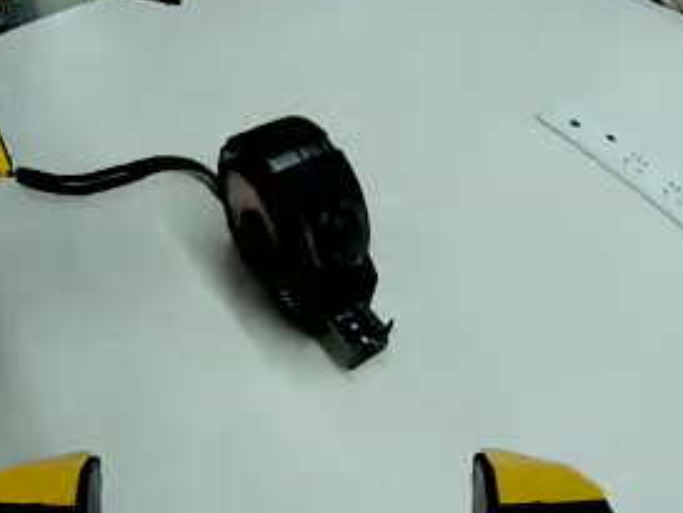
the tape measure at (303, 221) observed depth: 21.7 centimeters.
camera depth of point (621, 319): 28.2 centimeters.
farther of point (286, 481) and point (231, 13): Point (231, 13).
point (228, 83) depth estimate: 40.6 centimeters.
